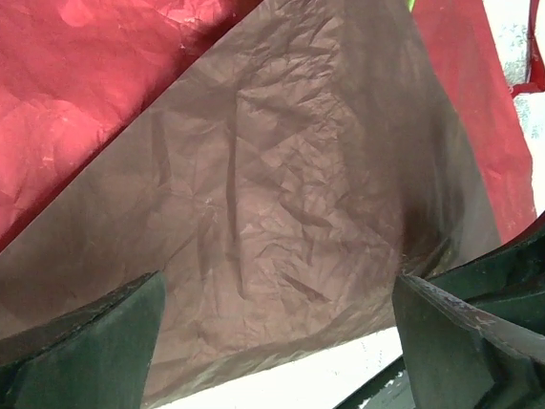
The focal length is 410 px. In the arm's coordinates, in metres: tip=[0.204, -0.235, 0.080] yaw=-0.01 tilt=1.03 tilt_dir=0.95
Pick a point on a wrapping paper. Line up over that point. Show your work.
Wrapping paper: at (287, 183)
Going straight down, the gripper lands at: (185, 262)
Offset right in the picture ≈ 0.053 m
Offset up in the picture ≈ 0.039 m
Picture right, in the arm's axes = (cos(yaw), sin(yaw)) = (cos(-0.01), sin(-0.01)) = (1.000, -0.010)
Picture up, in the arm's axes = (-sin(yaw), cos(yaw)) = (0.010, 1.000)
Move = offset right * picture right + offset up * picture up = 0.053 * (1.000, -0.010) + 0.039 * (0.010, 1.000) = (0.053, 0.038) m
Goal = tip + move = (0.204, -0.235) + (0.053, 0.038) = (0.257, -0.197) m
Length of the move = sqrt(0.053^2 + 0.038^2) = 0.065 m
Lined up before the move (within 0.02 m)? 0.065 >= 0.02, so no
